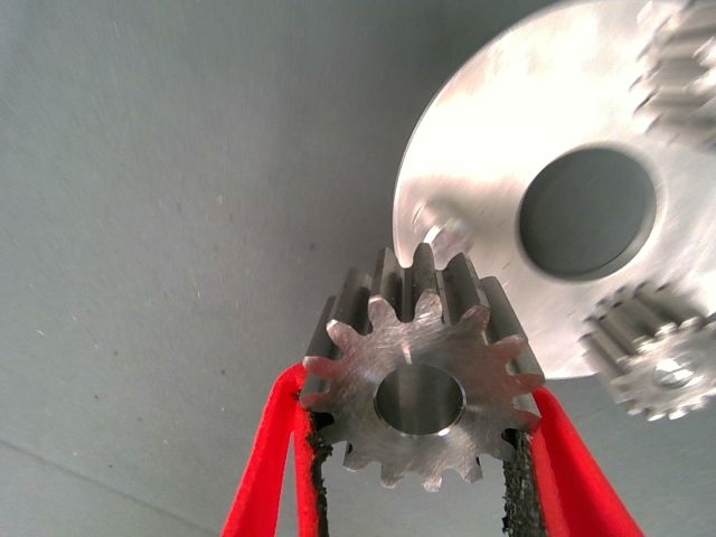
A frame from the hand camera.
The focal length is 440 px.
The distance between the camera and the spot at pixel (552, 99) comes out to 0.134 metres.
The distance from the spot at pixel (100, 418) to the spot at pixel (552, 99) is 0.223 metres.
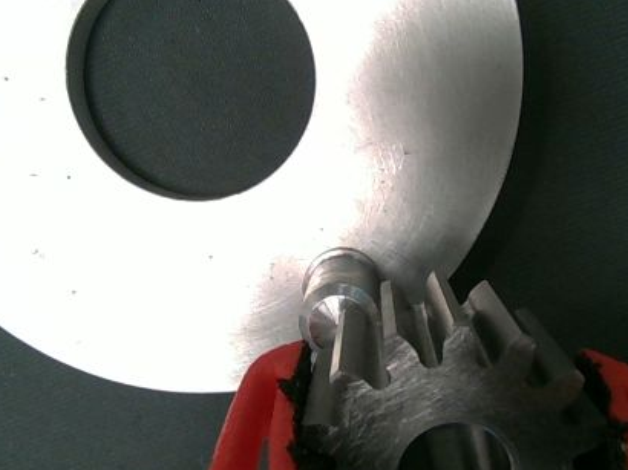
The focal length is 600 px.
The distance between the camera and the spot at pixel (454, 267) comes out to 0.126 metres.
The distance from the spot at pixel (169, 224) to the spot at pixel (610, 325) is 0.102 metres.
